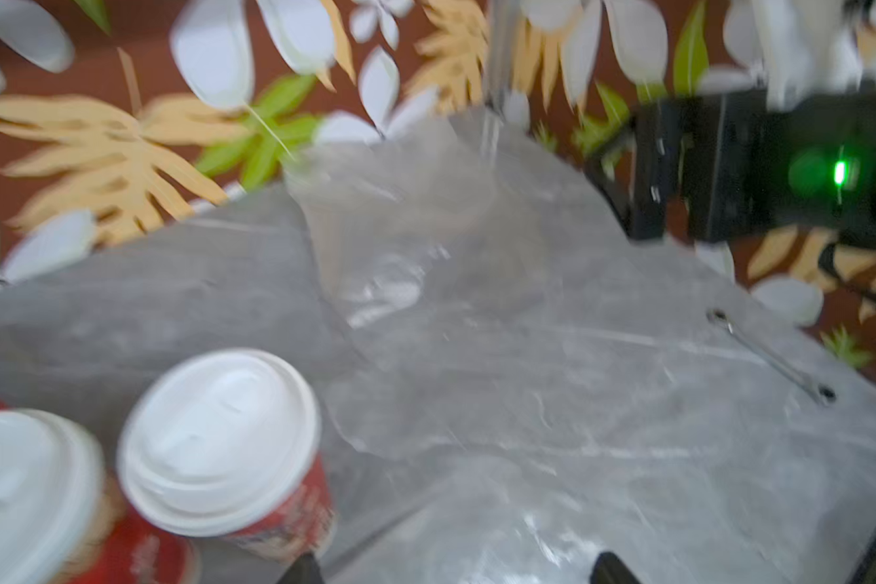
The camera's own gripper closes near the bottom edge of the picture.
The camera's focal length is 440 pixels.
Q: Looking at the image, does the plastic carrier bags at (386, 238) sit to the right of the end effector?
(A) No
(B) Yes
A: (A) No
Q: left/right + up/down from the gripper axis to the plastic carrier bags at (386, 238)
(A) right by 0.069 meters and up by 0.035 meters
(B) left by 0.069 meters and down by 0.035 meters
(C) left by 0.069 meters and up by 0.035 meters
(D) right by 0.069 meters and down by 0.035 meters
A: (B) left by 0.069 meters and down by 0.035 meters
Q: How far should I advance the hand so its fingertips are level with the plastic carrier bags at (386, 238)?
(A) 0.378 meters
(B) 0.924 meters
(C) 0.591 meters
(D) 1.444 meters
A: (A) 0.378 meters
